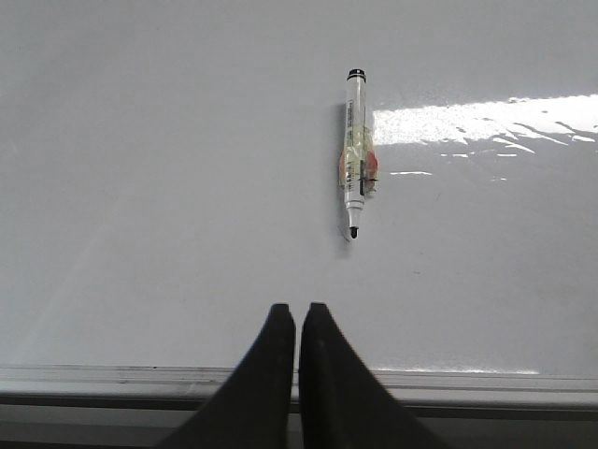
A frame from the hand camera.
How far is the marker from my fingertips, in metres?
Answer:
0.24 m.
